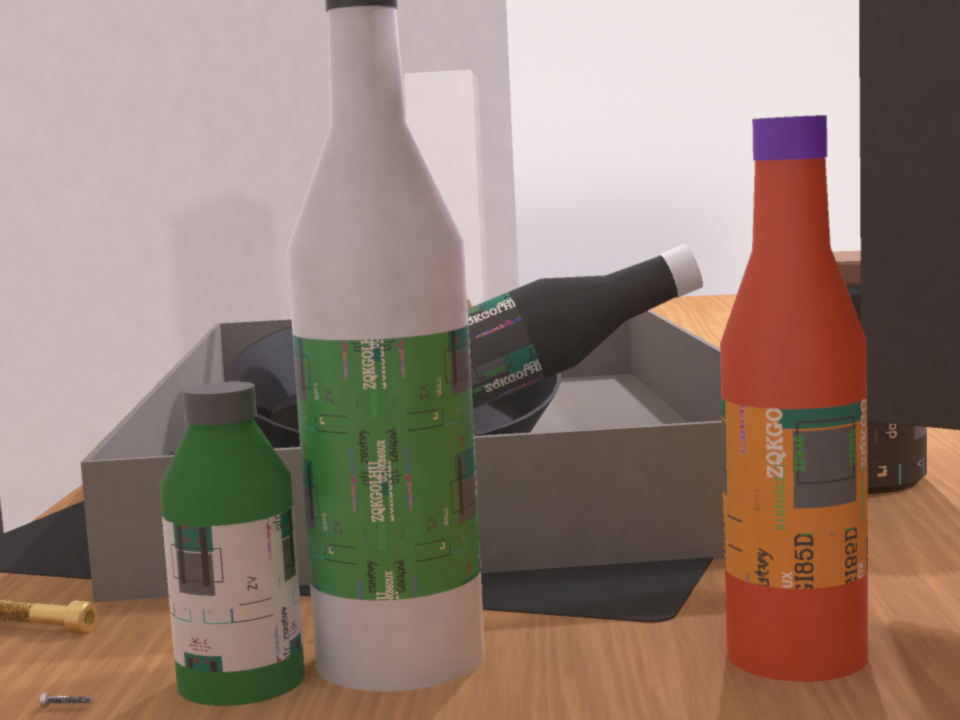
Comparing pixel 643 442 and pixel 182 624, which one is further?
pixel 643 442

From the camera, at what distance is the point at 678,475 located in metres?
0.727

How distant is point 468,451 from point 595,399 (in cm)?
62.6

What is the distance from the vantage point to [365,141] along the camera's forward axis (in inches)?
21.99

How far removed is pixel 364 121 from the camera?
561 millimetres

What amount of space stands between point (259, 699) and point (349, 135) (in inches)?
9.37

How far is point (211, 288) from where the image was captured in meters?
4.201

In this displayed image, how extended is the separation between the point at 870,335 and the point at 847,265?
14.7 centimetres

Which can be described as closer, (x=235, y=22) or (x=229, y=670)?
(x=229, y=670)

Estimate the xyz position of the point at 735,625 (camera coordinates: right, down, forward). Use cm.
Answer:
(10.9, 11.3, 58.0)

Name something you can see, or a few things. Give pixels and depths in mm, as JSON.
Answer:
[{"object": "bottle", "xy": [383, 386], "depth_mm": 555}]

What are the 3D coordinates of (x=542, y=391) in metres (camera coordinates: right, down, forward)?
(0.046, 0.023, 0.994)

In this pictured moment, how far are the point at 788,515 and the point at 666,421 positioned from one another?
538 millimetres

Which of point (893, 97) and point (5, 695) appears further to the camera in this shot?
point (893, 97)

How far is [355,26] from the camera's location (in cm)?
55.6

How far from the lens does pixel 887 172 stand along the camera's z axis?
2.215 ft

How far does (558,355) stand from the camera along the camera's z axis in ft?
2.755

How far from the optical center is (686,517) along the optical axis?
0.730m
